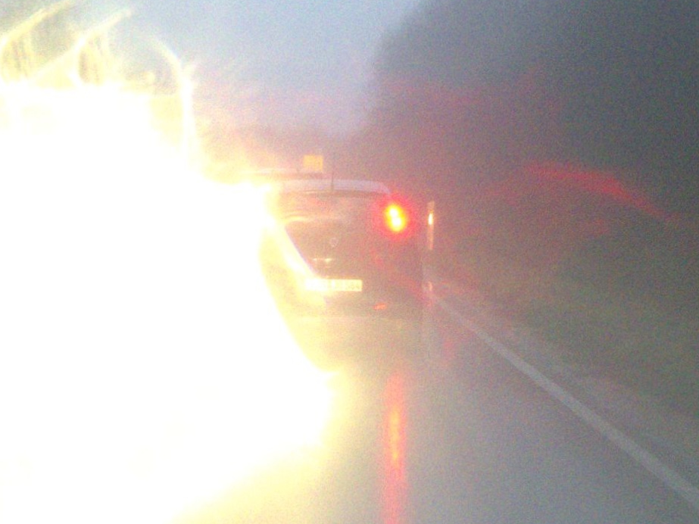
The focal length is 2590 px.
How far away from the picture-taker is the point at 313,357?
22.8 meters

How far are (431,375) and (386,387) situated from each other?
1.36 ft

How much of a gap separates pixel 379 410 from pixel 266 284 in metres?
1.50

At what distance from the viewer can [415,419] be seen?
22730mm

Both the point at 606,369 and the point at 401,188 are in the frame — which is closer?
the point at 606,369

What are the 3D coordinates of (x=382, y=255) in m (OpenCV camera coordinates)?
(0.29, -0.06, 22.80)

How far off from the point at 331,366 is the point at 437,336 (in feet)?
3.16

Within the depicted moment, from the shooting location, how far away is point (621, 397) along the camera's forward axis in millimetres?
18531

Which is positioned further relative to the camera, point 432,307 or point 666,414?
point 432,307

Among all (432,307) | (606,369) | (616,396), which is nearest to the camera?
(616,396)

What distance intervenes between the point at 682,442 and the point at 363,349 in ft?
26.1

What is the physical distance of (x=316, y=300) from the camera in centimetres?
2279

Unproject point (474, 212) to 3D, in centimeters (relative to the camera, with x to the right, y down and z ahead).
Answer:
(230, -91, 4775)

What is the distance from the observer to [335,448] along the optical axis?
22.8 meters

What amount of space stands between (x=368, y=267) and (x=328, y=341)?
724mm

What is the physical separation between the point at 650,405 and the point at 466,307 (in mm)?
5547

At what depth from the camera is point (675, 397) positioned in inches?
712

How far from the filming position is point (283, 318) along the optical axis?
74.9 feet

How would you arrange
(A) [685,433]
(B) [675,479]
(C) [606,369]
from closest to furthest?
(B) [675,479], (A) [685,433], (C) [606,369]

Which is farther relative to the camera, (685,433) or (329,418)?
(329,418)

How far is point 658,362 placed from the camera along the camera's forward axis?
21.4 meters

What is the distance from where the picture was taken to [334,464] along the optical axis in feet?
74.6

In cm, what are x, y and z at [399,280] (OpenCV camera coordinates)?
(44, 16, 2279)
